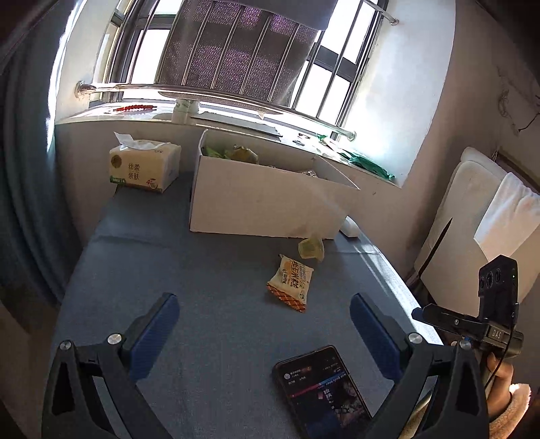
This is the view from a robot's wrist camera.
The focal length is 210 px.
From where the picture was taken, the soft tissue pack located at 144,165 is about 0.323 meters away.
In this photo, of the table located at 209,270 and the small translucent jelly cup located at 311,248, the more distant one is the small translucent jelly cup.
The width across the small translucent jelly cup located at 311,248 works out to 0.042 meters.
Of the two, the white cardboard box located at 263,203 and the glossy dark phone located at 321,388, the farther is the white cardboard box.
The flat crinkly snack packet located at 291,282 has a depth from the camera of 0.260 meters.
